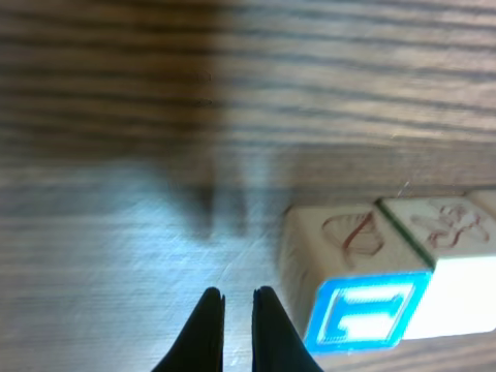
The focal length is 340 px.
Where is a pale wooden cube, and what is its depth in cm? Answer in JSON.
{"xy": [482, 258], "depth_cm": 8.4}
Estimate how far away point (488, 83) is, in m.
0.09
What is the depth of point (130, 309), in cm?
11.9
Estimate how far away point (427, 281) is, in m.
0.08
